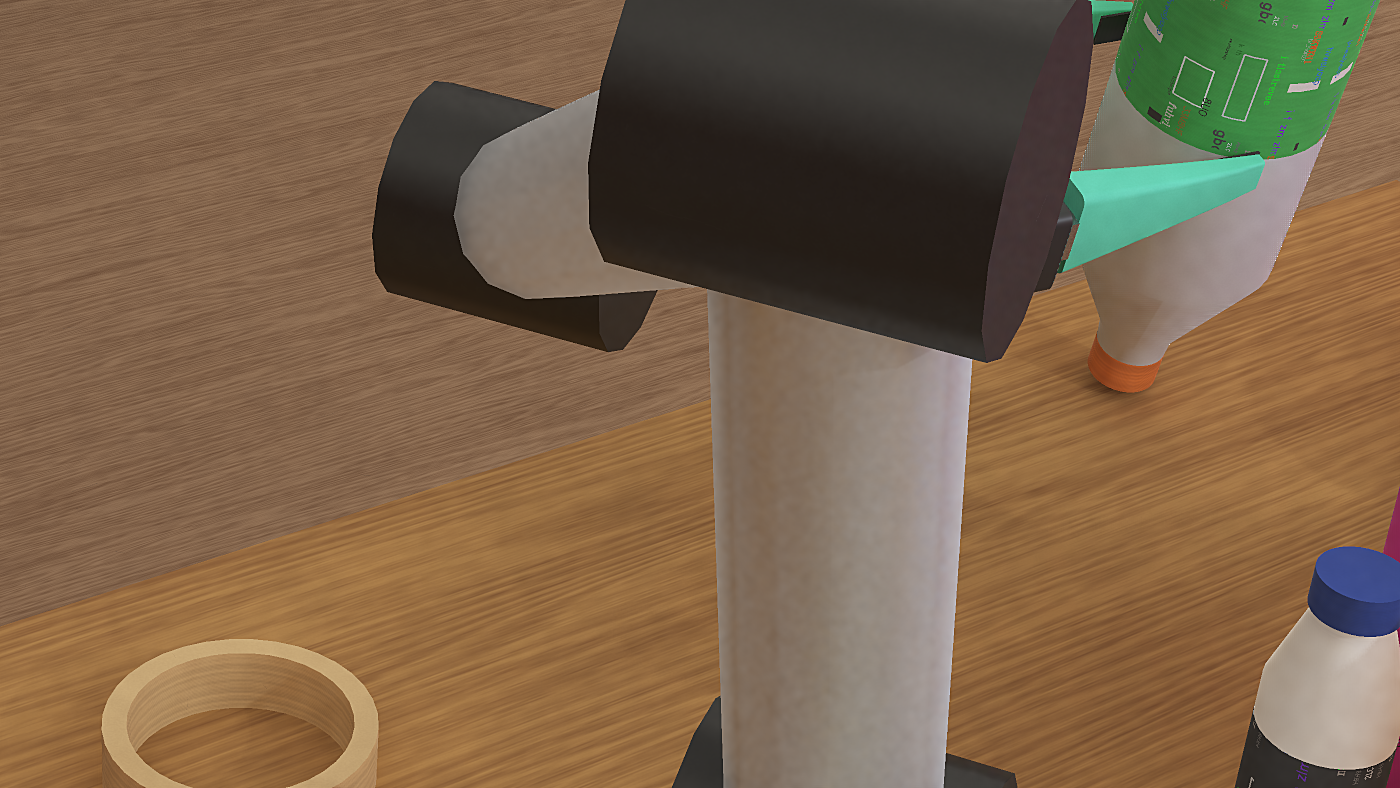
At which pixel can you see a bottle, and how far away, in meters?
(1204,112), 1.157 meters

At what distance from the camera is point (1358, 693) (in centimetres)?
94.1

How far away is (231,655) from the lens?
41.49 inches

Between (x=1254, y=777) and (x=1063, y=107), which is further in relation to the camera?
(x=1254, y=777)

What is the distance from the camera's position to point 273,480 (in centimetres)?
235.9

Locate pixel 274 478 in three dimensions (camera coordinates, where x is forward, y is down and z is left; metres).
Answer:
(2.361, 0.066, 0.331)

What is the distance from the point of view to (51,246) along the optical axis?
2.631 m

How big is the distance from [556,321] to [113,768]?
0.697 feet

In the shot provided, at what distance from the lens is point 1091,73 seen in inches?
123.11

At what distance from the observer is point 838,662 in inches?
28.94

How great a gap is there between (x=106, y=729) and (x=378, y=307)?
62.84 inches

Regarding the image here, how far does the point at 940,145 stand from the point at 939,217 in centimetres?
1.4

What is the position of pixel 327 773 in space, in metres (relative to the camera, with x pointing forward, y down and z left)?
(1.003, 0.125, 0.123)

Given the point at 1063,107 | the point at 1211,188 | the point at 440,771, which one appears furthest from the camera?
the point at 1211,188

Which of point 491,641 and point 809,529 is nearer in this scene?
point 809,529

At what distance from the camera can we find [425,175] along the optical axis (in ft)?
3.432

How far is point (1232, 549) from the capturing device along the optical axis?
47.65 inches

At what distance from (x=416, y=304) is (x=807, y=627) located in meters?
1.903
